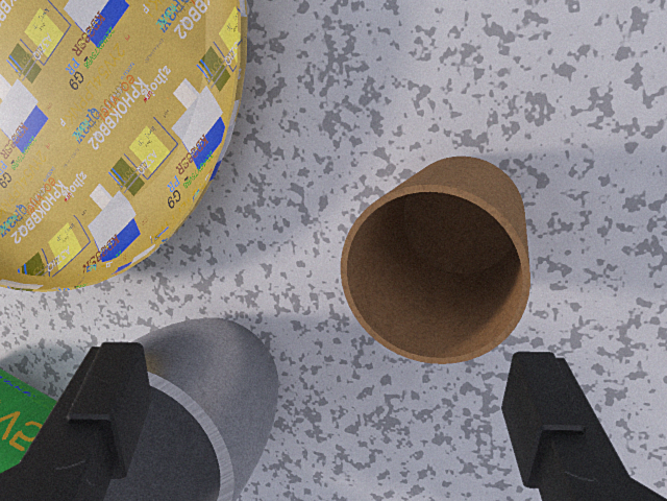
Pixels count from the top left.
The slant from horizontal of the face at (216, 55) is 21 deg.
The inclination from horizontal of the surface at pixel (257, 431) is 86 deg.
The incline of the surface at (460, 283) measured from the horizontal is 87 deg.
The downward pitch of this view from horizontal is 64 deg.
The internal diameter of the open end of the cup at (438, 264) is 4.8 centimeters.
